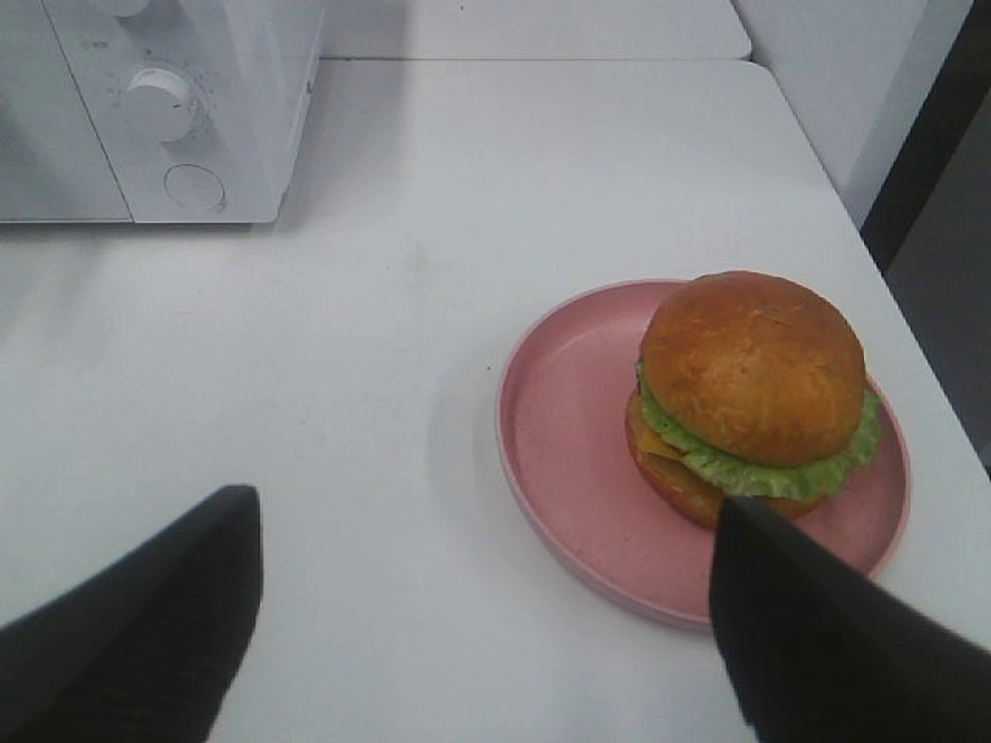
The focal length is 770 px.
**Question:** Compute the lateral displacement of the pink plate at (x=575, y=451) from the center of the fingertips. Use cm. No need to be exact. Write numbers in words.
**Answer:** Right five centimetres.

**Question:** how far forward must the claw go to be level with the pink plate at (x=575, y=451)
Use cm. No need to be exact. Write numbers in words.
**Answer:** Twenty-seven centimetres.

**Question:** How far left/right must the TCP travel to sit in line with the burger at (x=753, y=390)? Use cm. No need to be exact. Write numbers in words.
**Answer:** Right twelve centimetres.

**Question:** How far past the fingertips, in the pointing direction, is the burger at (x=753, y=390)? Use cm. No need to be exact. Write numbers in words.
**Answer:** Twenty centimetres.

